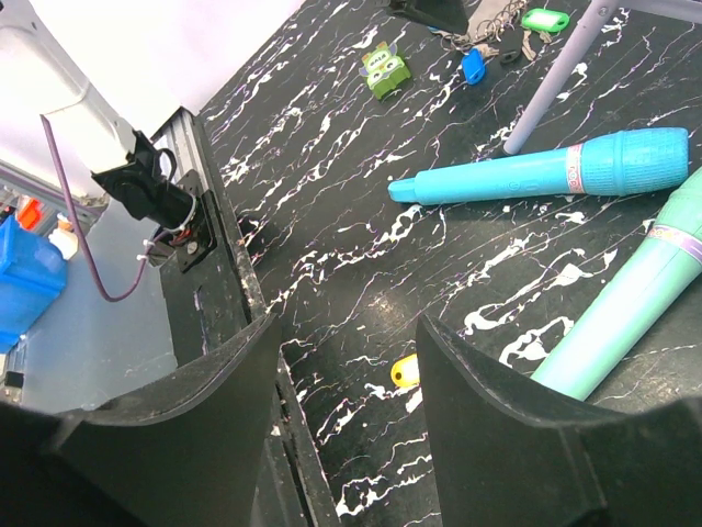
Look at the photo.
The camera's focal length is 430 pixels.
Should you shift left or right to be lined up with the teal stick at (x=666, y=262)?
right
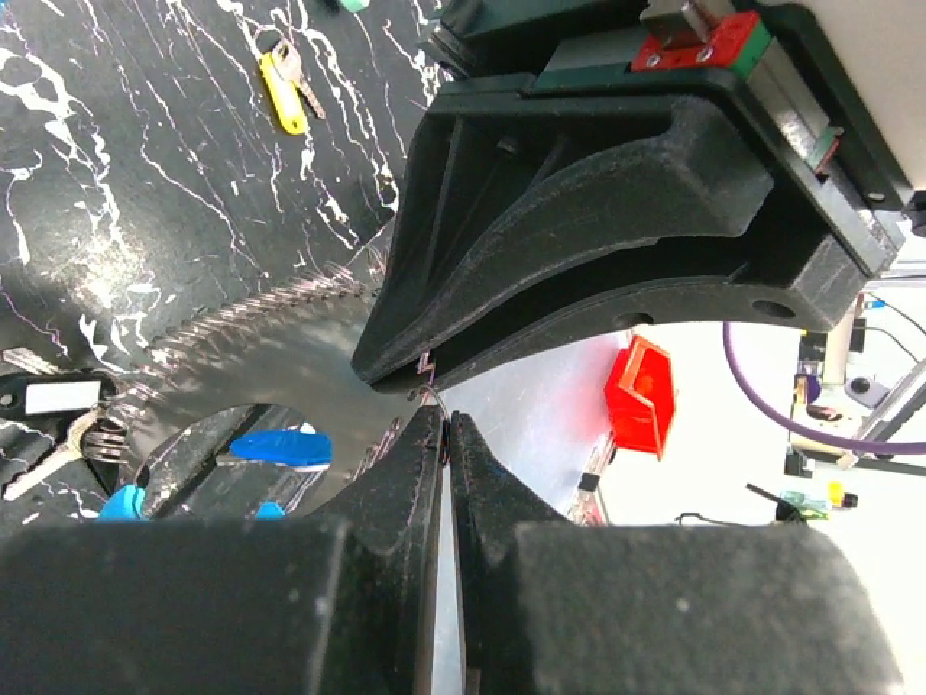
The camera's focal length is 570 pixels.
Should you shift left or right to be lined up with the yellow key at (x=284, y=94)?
left
